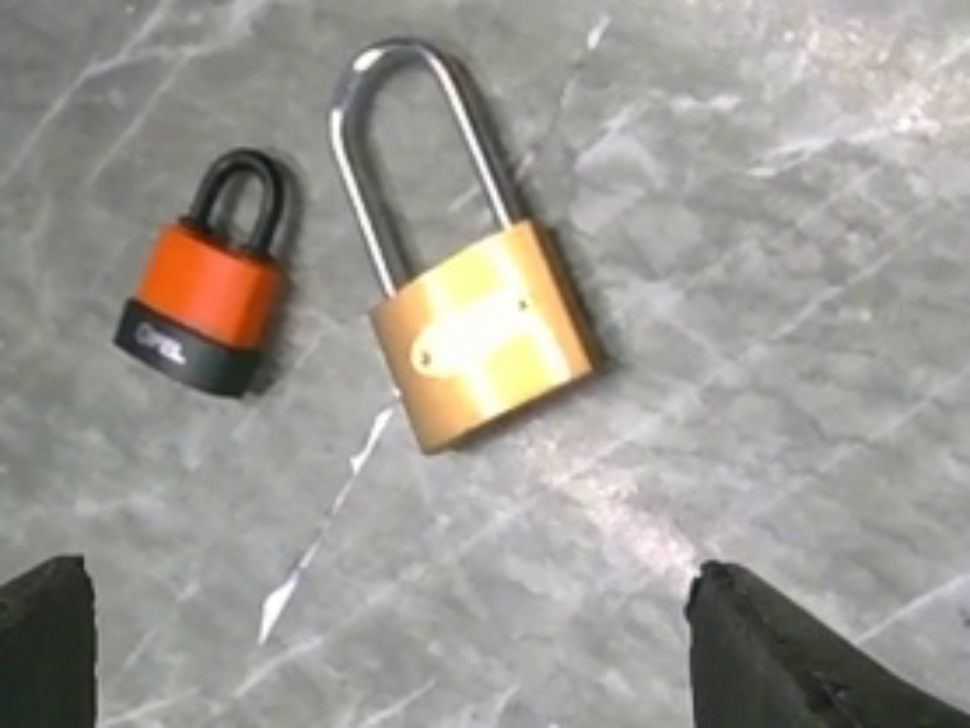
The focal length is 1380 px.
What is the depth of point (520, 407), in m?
0.373
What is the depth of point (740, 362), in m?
0.350
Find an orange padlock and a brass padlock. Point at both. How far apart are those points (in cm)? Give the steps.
Orange padlock: pixel (197, 320), depth: about 41.2 cm
Brass padlock: pixel (477, 337), depth: about 37.0 cm
Offset in the image plane: about 8.3 cm
Depth offset = 41.2 - 37.0 = 4.2 cm
Straight-line distance = sqrt(offset in the image plane^2 + depth offset^2) = sqrt(8.3^2 + 4.2^2) = 9.3 cm
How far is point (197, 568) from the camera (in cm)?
44.3
